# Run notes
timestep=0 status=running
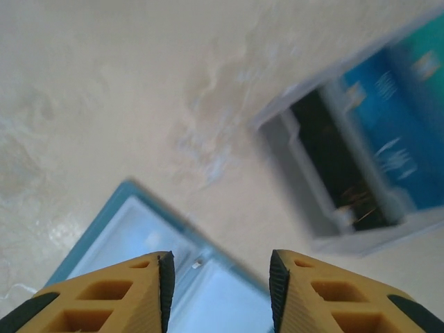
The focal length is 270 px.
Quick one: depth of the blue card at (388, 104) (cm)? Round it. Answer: 15 cm, roughly.
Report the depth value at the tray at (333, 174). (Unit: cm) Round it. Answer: I'd estimate 16 cm.
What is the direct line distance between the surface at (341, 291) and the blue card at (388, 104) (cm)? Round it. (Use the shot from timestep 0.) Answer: That's roughly 12 cm.
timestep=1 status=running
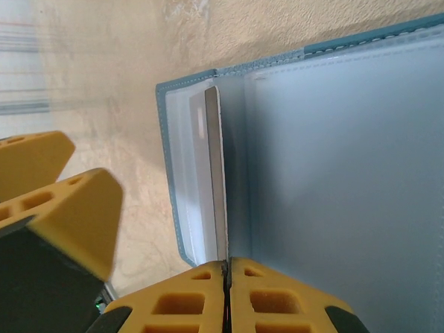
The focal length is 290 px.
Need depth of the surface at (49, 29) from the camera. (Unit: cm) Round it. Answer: I'd estimate 40 cm.
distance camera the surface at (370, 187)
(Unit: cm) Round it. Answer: Estimated at 8 cm.
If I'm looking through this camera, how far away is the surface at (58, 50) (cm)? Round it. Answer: Close to 39 cm.
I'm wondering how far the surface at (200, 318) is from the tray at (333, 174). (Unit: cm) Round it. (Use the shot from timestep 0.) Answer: Close to 13 cm.
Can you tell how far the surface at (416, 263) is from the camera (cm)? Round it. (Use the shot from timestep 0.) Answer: That's 19 cm.
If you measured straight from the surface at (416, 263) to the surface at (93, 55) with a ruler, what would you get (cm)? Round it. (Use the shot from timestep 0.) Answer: They're about 29 cm apart.
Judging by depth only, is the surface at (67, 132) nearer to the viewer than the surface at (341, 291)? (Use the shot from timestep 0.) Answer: No.
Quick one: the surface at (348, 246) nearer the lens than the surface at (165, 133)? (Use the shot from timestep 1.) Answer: Yes.
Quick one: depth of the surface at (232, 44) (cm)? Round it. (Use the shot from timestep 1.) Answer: Roughly 11 cm.
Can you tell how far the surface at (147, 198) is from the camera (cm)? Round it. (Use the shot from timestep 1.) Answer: 22 cm.
